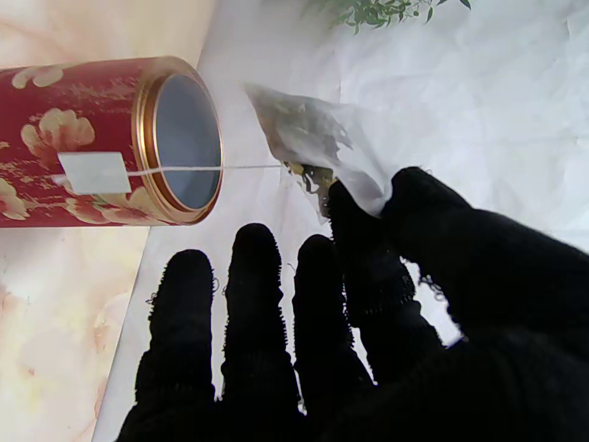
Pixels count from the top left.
[request] I'd like to know the width of the white paper tag. [inches] Tell me briefly.
[reply] Around 0.9 inches, I'd say.
